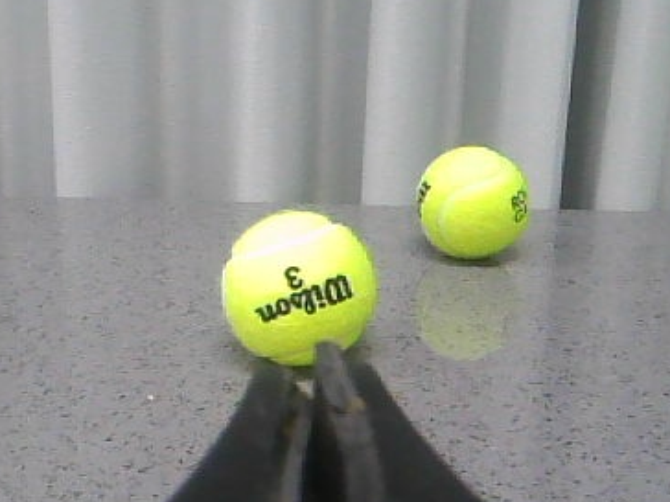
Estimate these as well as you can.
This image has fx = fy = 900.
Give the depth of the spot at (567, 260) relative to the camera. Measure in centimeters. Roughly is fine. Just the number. 56
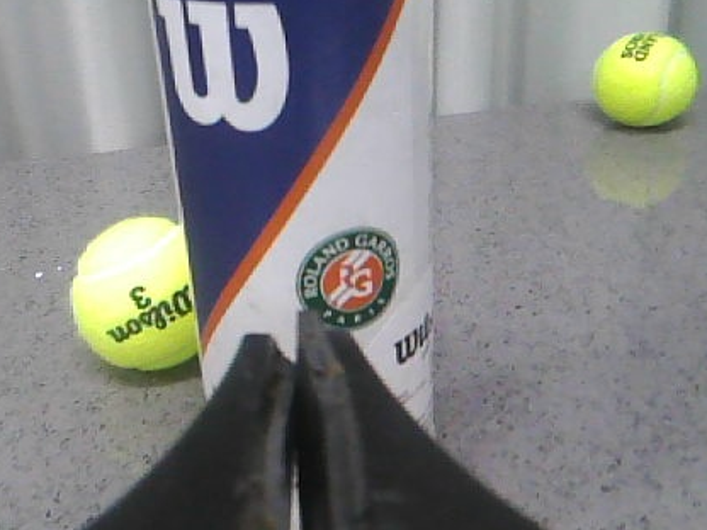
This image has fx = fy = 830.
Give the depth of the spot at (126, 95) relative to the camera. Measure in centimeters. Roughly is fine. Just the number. 60
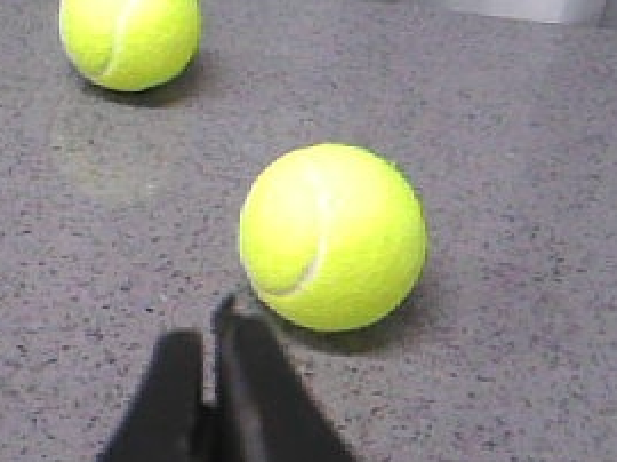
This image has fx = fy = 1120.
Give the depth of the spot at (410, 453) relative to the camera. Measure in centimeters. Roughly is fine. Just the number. 38
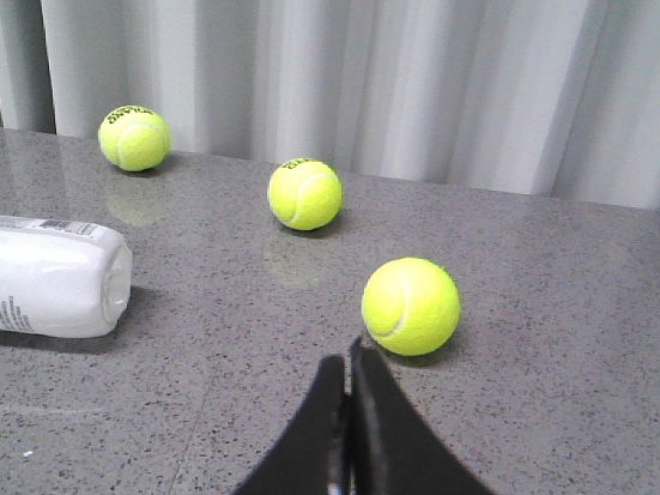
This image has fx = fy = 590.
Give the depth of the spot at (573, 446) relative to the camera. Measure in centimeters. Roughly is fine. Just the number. 36
